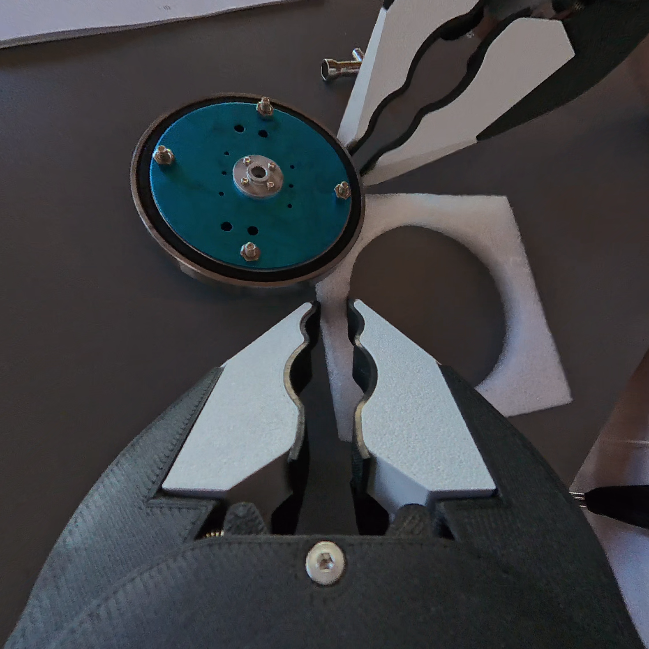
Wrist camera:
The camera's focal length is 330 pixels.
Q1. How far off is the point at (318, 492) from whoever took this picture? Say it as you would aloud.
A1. One hundred thirty-three millimetres

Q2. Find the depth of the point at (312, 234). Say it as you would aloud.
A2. One hundred thirty-nine millimetres

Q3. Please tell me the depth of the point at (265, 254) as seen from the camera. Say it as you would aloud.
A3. One hundred thirty-one millimetres

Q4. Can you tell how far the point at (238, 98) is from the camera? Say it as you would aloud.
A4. One hundred fifty-three millimetres

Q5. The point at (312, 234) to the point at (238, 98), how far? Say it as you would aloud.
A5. Seventy-four millimetres

